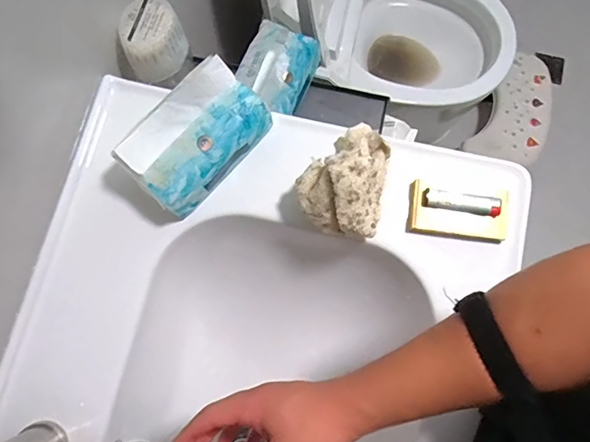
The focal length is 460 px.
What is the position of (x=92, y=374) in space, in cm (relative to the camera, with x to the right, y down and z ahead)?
(-21.0, 16.0, 47.2)

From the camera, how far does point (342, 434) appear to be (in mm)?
346

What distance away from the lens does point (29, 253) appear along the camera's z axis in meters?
0.50

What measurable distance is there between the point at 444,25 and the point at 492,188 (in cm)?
86.2

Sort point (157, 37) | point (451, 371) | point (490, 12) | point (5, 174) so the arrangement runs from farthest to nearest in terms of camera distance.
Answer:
point (490, 12) > point (157, 37) > point (5, 174) > point (451, 371)

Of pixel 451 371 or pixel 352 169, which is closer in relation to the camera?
pixel 451 371

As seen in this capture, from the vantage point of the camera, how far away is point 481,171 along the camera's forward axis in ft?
1.64

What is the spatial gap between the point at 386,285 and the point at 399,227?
0.07 metres

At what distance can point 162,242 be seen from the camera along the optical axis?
1.659 ft

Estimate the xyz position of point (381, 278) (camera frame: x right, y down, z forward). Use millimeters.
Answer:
(98, 65, 515)

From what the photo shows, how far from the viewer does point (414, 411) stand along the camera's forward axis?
34.0 cm

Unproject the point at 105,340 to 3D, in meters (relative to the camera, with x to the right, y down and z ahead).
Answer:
(-0.201, 0.127, 0.483)

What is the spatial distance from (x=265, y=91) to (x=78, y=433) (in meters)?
0.45

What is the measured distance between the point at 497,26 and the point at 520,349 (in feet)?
3.40

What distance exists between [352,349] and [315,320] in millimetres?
58

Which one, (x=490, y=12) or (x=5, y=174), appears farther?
(x=490, y=12)

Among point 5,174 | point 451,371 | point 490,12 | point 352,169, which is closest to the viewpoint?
point 451,371

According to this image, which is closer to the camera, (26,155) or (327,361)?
(26,155)

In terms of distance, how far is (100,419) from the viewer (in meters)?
0.47

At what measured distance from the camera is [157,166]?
0.45 meters

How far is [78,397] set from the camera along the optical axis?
18.21 inches

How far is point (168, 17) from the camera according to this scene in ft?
1.78

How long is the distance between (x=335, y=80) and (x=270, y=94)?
0.47 m
